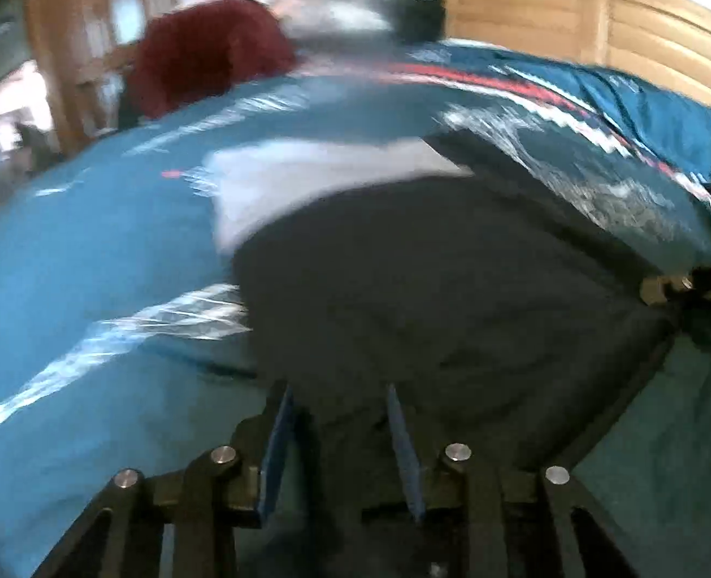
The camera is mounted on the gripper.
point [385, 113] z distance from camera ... 47.7 cm
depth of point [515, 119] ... 40.2 cm
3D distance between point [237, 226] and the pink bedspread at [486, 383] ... not in frame
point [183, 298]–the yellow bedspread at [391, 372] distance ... not in view
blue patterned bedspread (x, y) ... [73, 271]
